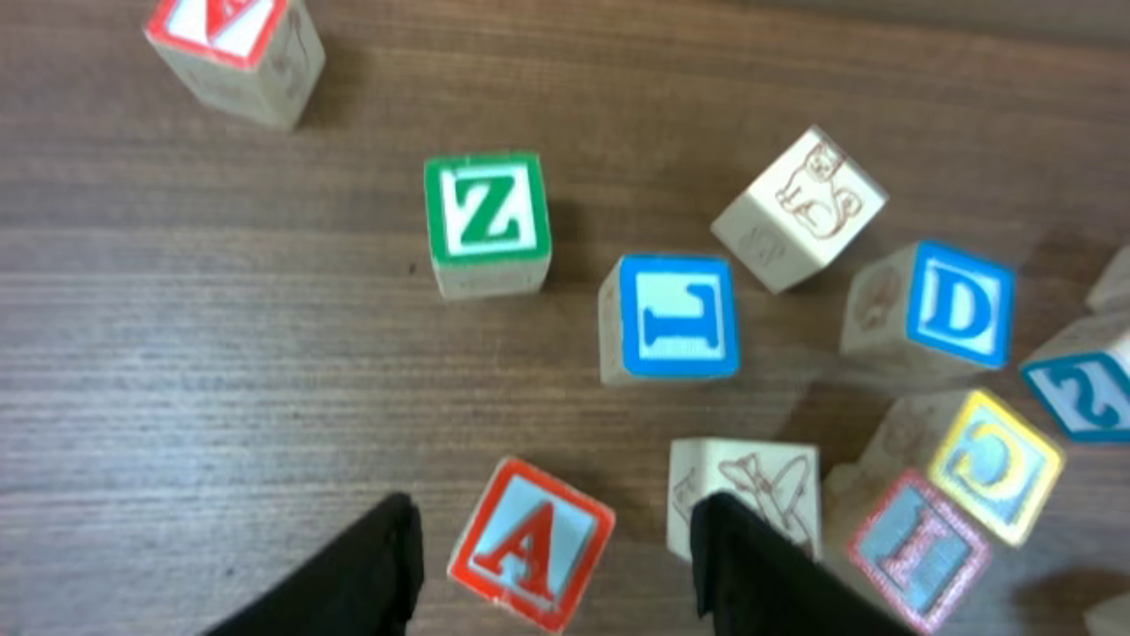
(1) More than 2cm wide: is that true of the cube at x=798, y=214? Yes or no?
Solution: yes
